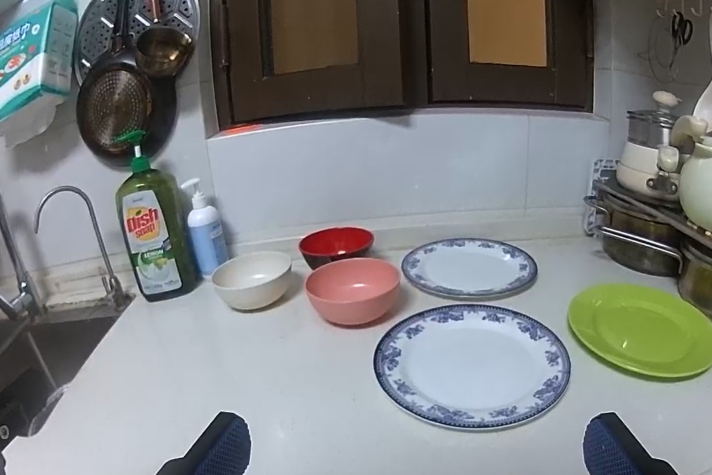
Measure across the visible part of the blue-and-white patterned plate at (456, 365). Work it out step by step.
Real size: about 21.2 cm
Opposite edges: (374, 366), (570, 366)
Size in pixels = 570 - 374 = 196 px
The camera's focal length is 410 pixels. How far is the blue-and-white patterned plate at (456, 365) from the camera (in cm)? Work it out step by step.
Depth = focal length * real size / size in pixels = 410 * 21.2 / 196 = 44.3 cm
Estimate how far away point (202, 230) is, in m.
0.611
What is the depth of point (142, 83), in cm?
49.4
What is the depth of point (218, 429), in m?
0.092
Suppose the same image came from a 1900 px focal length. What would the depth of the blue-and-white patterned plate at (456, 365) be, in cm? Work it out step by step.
Depth = focal length * real size / size in pixels = 1900 * 21.2 / 196 = 205.5 cm
